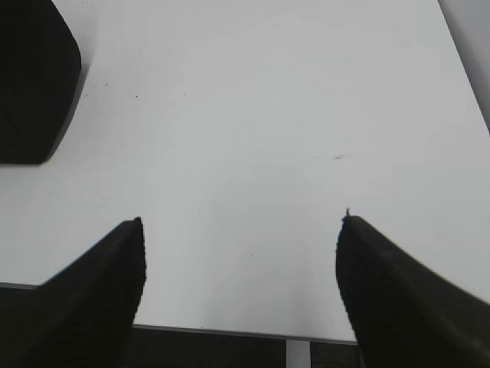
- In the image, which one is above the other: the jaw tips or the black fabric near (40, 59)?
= The black fabric near (40, 59)
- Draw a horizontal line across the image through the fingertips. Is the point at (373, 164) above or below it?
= Above
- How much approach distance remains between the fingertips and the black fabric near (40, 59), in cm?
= 26.4
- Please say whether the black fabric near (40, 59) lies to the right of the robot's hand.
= Nope
